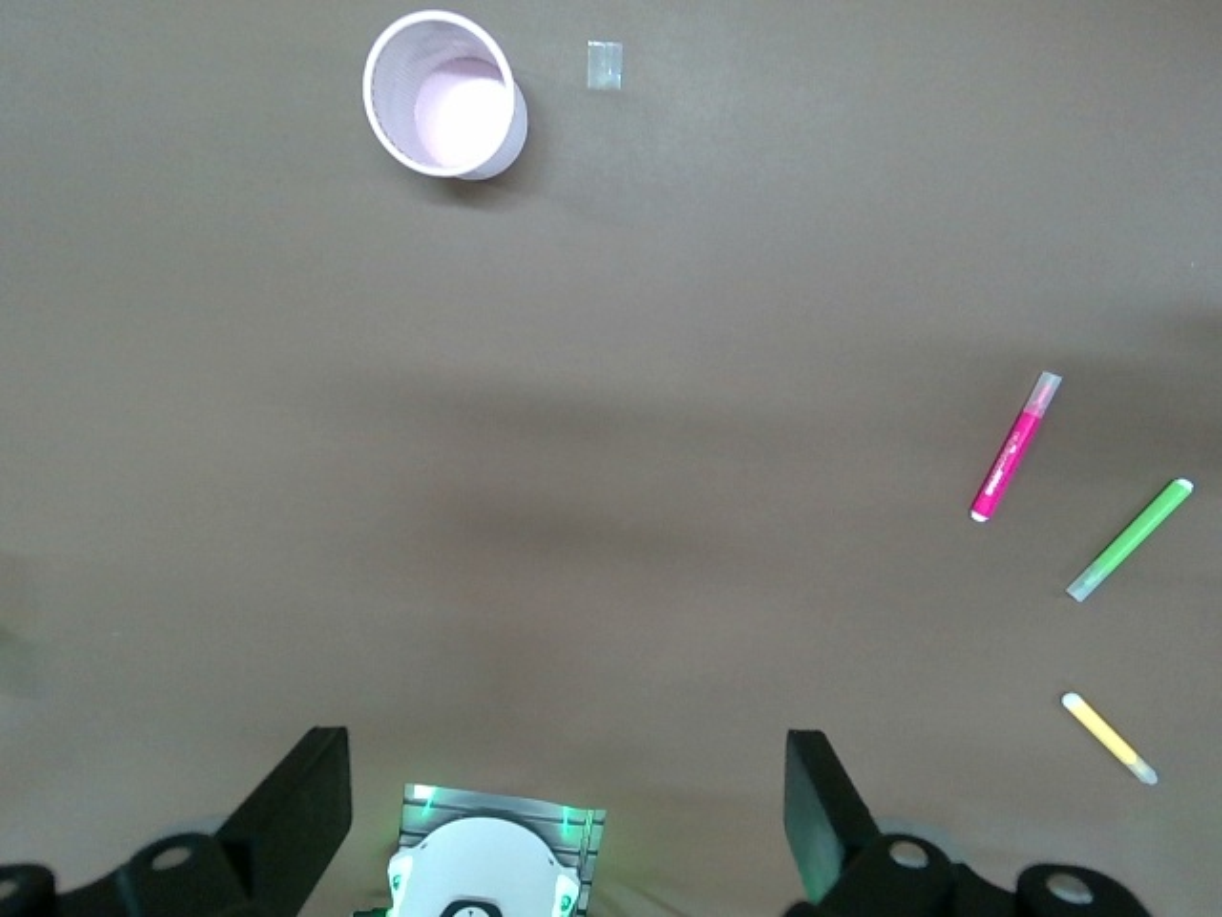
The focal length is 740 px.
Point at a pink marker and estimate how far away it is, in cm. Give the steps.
Pixel: (1014, 447)
Edge pixels: (976, 521), (1053, 374)
Size in pixels = √((1053 - 976)² + (521 - 374)²) = 166 px
Actual size ≈ 13.2 cm
Depth = focal length × actual size / size in pixels = 740 × 13.2 / 166 = 58.8 cm
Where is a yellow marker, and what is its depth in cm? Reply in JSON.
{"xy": [1112, 740], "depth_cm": 68.3}
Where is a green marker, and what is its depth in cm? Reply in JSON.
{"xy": [1131, 537], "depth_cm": 62.1}
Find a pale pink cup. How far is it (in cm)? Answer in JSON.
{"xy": [443, 94], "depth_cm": 51.9}
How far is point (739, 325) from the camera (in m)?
0.576
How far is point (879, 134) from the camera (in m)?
0.534
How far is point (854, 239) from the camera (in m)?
0.557
